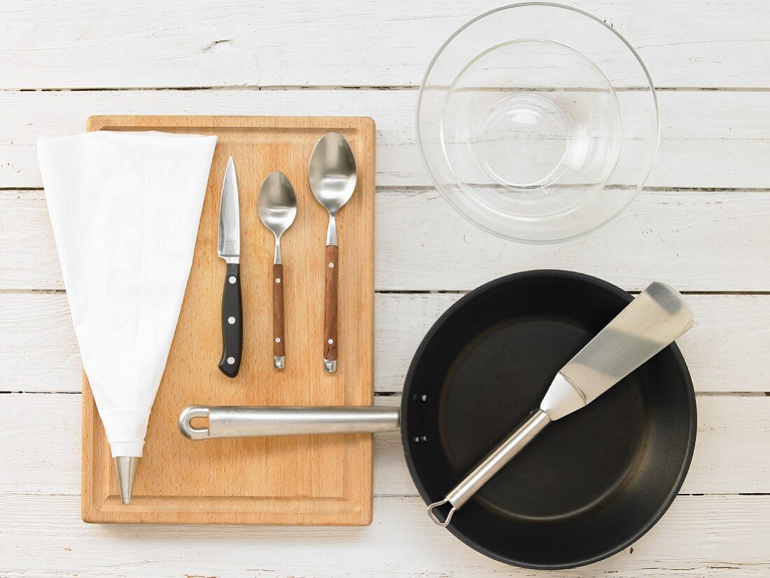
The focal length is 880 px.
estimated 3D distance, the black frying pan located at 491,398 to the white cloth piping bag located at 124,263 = 33.8 cm.
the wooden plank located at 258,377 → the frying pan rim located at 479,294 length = 20.4 cm.
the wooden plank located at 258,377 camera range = 75.7 cm.
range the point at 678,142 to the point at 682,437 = 25.9 cm.
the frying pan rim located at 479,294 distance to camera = 73.6 cm.
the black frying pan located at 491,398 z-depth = 76.7 cm.
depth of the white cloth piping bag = 74.9 cm.
